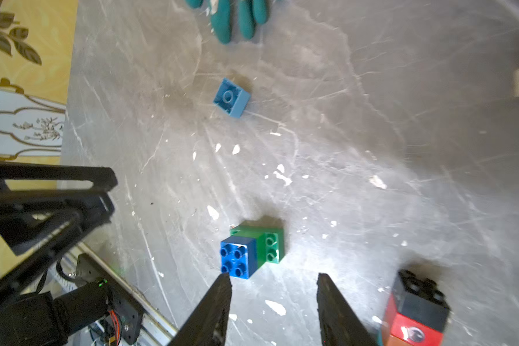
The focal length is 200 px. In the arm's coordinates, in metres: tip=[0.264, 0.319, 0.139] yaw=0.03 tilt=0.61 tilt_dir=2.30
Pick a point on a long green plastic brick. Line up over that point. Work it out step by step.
Long green plastic brick: at (274, 242)
Where the gripper would land: (320, 222)
Offset right in the image ≈ -0.046 m
Offset up in the image ≈ -0.021 m
Image right, in the arm's axes = (cos(yaw), sin(yaw)) = (cos(0.03), sin(0.03)) = (1.000, 0.030)
Image up, in the arm's axes = (-sin(yaw), cos(yaw)) = (-0.030, 1.000)
Move = offset right × image right + offset up × image up = -0.046 × (1.000, 0.030) + (-0.021) × (-0.030, 1.000) = (-0.045, -0.022) m
Target = tip + move = (0.264, 0.319) + (-0.045, -0.022) = (0.219, 0.297) m
Distance to move = √((-0.045)² + (-0.022)²) = 0.050 m
Lined up before the move (within 0.02 m)? 0.050 ≥ 0.02, so no
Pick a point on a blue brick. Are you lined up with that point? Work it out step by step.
Blue brick: at (231, 99)
Where the gripper would land: (320, 222)
Offset right in the image ≈ -0.098 m
Offset up in the image ≈ 0.129 m
Image right, in the arm's axes = (cos(yaw), sin(yaw)) = (cos(0.03), sin(0.03)) = (1.000, 0.030)
Image up, in the arm's axes = (-sin(yaw), cos(yaw)) = (-0.030, 1.000)
Move = offset right × image right + offset up × image up = -0.098 × (1.000, 0.030) + 0.129 × (-0.030, 1.000) = (-0.102, 0.126) m
Target = tip + move = (0.264, 0.319) + (-0.102, 0.126) = (0.162, 0.445) m
Distance to move = √((-0.102)² + 0.126²) = 0.162 m
Lined up (within 0.02 m)? 0.162 ≥ 0.02, so no
